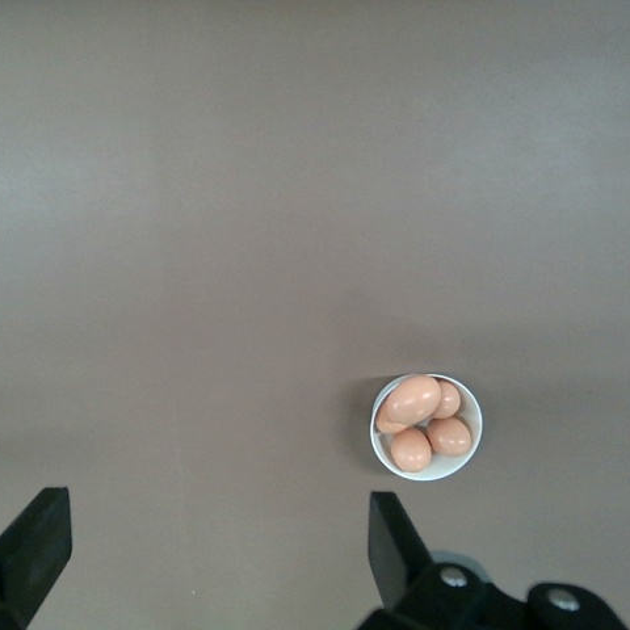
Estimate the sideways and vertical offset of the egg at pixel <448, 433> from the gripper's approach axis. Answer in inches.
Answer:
right by 8.5 inches; down by 4.2 inches
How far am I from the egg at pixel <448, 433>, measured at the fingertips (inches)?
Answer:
17.1 inches
